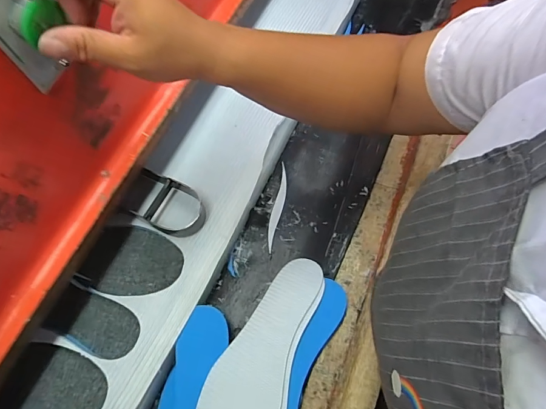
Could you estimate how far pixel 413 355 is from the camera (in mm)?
239

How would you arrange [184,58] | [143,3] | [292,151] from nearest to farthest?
[143,3]
[184,58]
[292,151]

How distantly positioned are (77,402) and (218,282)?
0.205m

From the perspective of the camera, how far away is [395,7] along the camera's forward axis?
0.685 m

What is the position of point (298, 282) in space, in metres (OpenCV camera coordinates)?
(0.033, 0.101, 0.471)

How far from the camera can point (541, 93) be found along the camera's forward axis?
8.87 inches

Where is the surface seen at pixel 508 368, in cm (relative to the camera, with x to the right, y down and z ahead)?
(12.9, 9.0, 19.8)

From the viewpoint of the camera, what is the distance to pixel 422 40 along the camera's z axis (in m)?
0.353

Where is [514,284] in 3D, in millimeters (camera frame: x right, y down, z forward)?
(140, 46, 208)

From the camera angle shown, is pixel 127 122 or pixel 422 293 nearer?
pixel 422 293

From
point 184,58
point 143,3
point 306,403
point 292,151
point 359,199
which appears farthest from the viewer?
point 292,151

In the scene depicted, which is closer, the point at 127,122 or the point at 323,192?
the point at 127,122

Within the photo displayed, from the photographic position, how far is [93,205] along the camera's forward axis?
409 millimetres

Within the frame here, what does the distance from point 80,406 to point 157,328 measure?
11.6 cm

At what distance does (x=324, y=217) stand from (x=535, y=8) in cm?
32.3

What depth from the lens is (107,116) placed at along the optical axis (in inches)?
15.38

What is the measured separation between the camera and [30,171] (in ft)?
1.096

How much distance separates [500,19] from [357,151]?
0.280 m

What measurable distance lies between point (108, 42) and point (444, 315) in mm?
292

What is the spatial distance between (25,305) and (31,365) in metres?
0.169

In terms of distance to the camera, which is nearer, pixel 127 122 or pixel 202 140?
pixel 127 122

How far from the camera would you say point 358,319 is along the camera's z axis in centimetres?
44.7

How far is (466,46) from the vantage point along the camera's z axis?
0.930 ft
